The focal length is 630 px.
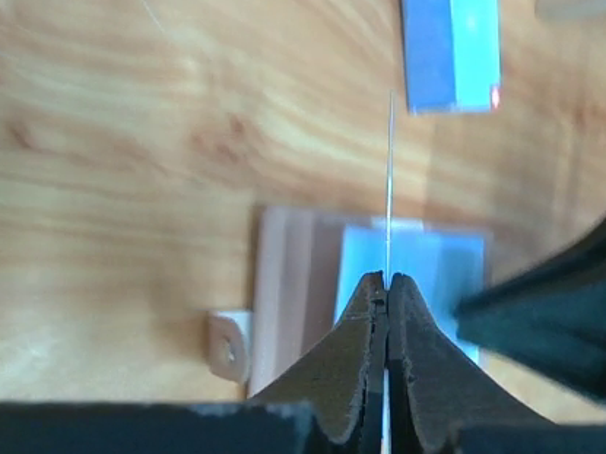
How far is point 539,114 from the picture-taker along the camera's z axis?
39.5 centimetres

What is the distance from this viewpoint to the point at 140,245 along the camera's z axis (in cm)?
23.0

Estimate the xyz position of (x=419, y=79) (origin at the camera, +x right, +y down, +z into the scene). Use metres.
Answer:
(0.058, -0.073, 0.304)

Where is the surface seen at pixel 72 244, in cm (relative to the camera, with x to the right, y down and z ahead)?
(-7.3, 0.5, 21.6)

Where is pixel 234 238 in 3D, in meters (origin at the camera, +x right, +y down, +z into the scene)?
(-0.026, 0.004, 0.254)

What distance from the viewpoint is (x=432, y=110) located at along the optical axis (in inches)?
12.03

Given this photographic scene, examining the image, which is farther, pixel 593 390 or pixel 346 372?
pixel 593 390

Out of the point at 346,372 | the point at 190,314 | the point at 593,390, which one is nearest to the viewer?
the point at 346,372

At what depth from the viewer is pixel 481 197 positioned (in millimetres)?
355

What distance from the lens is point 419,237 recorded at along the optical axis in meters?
0.31

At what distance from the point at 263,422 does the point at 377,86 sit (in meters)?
0.28

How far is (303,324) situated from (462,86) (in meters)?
0.13

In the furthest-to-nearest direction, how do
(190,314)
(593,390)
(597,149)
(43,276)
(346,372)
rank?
(597,149) > (593,390) > (190,314) > (43,276) > (346,372)

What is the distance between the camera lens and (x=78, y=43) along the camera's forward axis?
0.704 ft

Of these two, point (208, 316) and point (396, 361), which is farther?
point (208, 316)

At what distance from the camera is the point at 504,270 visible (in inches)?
14.71

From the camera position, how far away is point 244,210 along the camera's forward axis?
0.842 ft

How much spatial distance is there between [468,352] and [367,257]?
0.09 m

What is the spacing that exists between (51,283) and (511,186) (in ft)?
0.88

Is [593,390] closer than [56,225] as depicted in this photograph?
No

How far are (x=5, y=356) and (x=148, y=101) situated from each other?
0.09 m

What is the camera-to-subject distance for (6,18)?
20.1 cm
